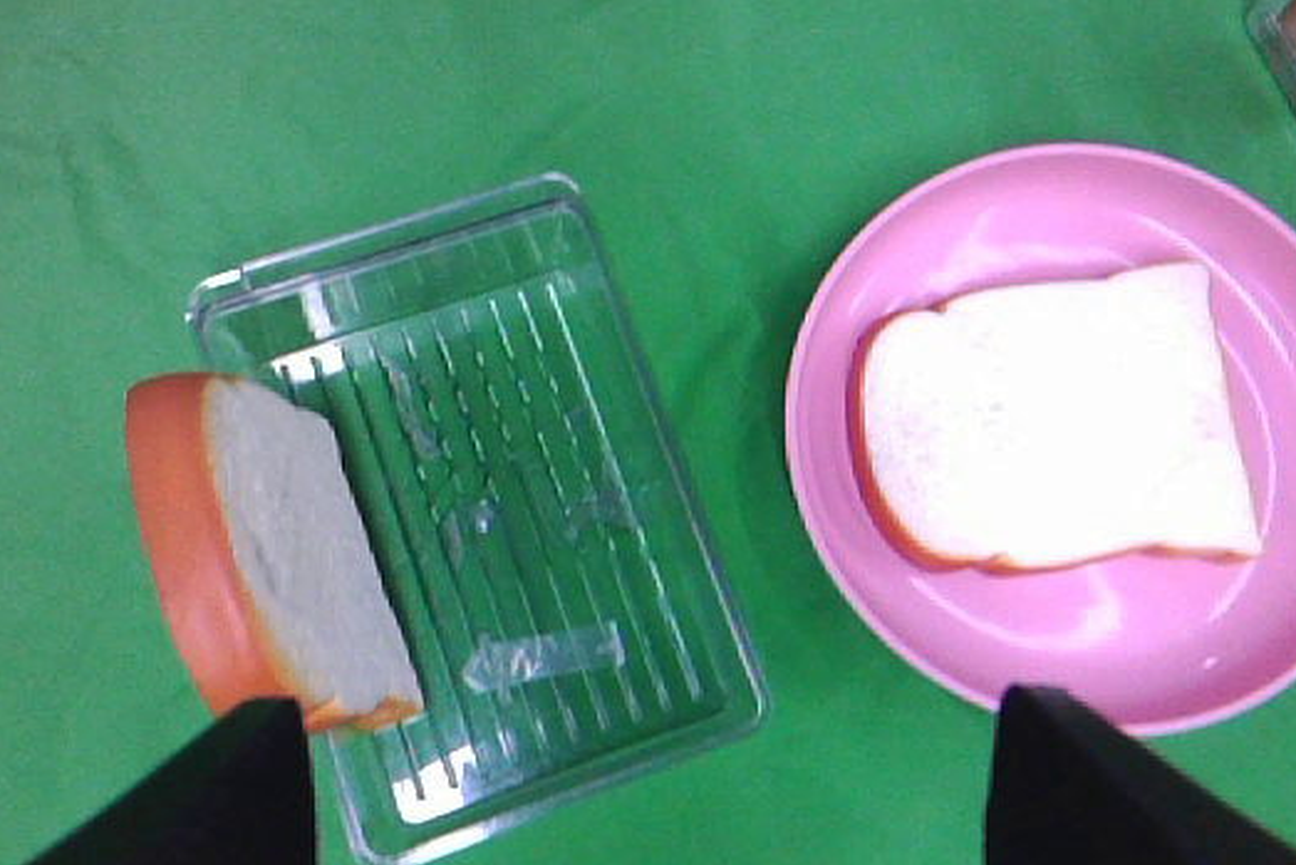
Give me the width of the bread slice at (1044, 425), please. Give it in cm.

13.1

